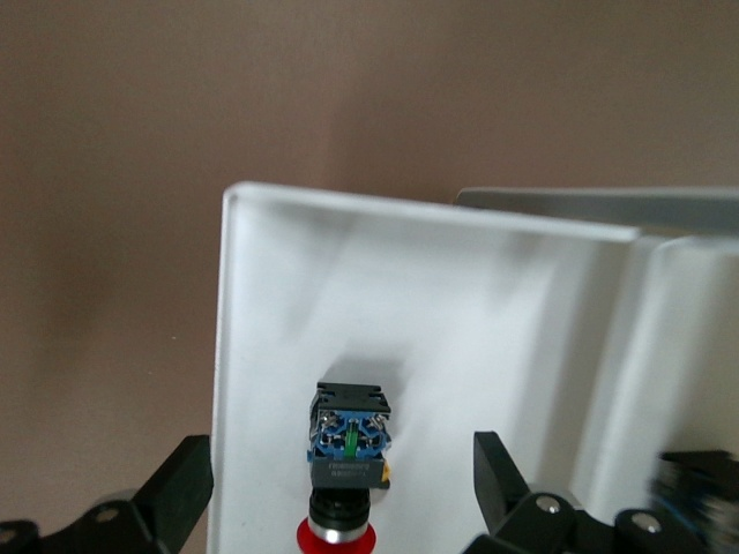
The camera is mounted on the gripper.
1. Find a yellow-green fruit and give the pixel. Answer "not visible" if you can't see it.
not visible
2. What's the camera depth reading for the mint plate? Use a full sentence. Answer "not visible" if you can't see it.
not visible
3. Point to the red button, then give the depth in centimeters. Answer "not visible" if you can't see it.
(348,453), 20.6 cm
